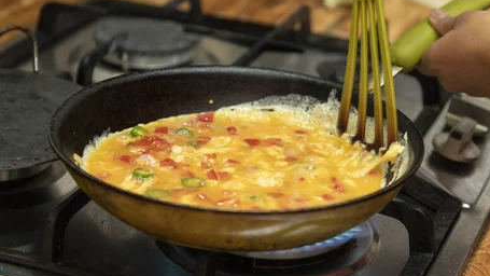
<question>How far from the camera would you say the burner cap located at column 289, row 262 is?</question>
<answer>Its depth is about 1019 millimeters.</answer>
